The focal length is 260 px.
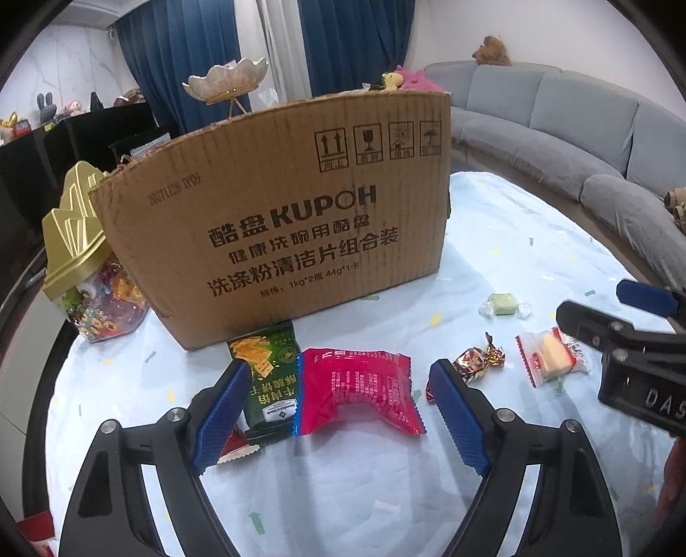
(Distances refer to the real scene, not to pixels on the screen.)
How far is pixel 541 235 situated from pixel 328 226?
10.60 inches

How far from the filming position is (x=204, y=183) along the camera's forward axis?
0.118 m

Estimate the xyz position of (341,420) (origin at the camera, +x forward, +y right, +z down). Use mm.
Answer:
(143, 1, 77)

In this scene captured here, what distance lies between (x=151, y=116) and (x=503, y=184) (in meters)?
2.939

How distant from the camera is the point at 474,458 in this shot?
62mm

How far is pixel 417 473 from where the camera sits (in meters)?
0.113

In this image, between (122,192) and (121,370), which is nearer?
(122,192)

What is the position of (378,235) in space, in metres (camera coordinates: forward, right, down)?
(0.177, 0.026, -0.038)

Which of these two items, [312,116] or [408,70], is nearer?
[312,116]

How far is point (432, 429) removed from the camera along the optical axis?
0.429ft

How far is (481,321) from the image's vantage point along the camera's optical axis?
0.593 ft

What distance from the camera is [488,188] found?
34.2 cm

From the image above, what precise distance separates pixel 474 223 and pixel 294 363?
25.6 centimetres

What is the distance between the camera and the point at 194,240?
136 mm

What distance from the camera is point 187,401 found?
6.28 inches

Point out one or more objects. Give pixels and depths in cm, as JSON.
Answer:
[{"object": "small red-and-white packet", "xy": [234, 450], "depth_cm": 12.4}, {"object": "yellow wedge", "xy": [551, 356], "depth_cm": 13.6}, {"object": "green cracker packet", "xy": [266, 369], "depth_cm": 16.2}, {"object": "foil candy", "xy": [476, 360], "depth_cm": 14.0}, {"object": "KUPOH cardboard box", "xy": [275, 214], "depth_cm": 14.4}, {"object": "red packet", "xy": [356, 394], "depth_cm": 12.3}]

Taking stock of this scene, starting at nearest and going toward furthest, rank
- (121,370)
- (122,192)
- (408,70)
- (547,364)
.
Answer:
(122,192) < (547,364) < (121,370) < (408,70)

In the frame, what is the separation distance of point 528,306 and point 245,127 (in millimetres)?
233
